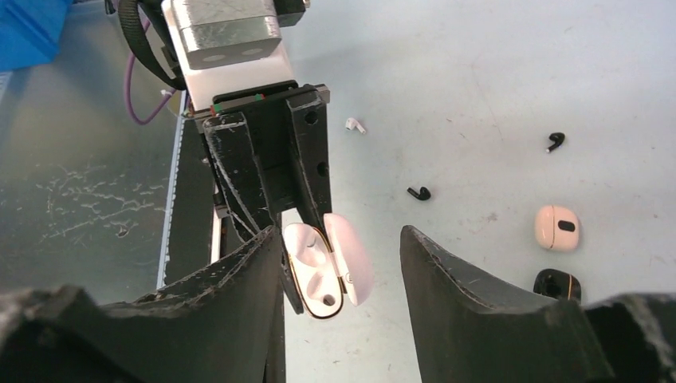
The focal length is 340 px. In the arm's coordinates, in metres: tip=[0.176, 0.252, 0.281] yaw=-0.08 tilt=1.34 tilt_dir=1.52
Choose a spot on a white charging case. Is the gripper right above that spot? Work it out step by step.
White charging case: pixel (332, 267)
Spot straight below the gripper: (345, 253)
Error right in the image ≈ -0.009 m
Error up in the image ≈ -0.004 m
Image right, in the arm's axes = (cos(yaw), sin(yaw)) = (cos(-0.08), sin(-0.08)) = (0.997, -0.080)
Image up, in the arm's axes = (-sin(yaw), cos(yaw)) = (0.080, 0.997)
Move = error right × image right + error up × image up = -0.009 × (0.997, -0.080) + (-0.004) × (0.080, 0.997) = (-0.009, -0.003) m
Target = tip + move = (0.176, 0.252) + (-0.009, -0.003) = (0.167, 0.249) m
Length of the move = √((-0.009)² + (-0.003)²) = 0.009 m
Lined up (within 0.02 m)? 0.009 < 0.02, so yes
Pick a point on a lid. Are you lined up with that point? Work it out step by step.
Lid: pixel (353, 263)
Spot straight below the gripper: (345, 253)
Error right in the image ≈ 0.004 m
Error up in the image ≈ -0.005 m
Image right, in the arm's axes = (cos(yaw), sin(yaw)) = (cos(-0.08), sin(-0.08)) = (0.997, -0.080)
Image up, in the arm's axes = (-sin(yaw), cos(yaw)) = (0.080, 0.997)
Move = error right × image right + error up × image up = 0.004 × (0.997, -0.080) + (-0.005) × (0.080, 0.997) = (0.004, -0.005) m
Target = tip + move = (0.176, 0.252) + (0.004, -0.005) = (0.180, 0.247) m
Length of the move = √(0.004² + (-0.005)²) = 0.006 m
Lined up (within 0.02 m)? 0.006 < 0.02, so yes
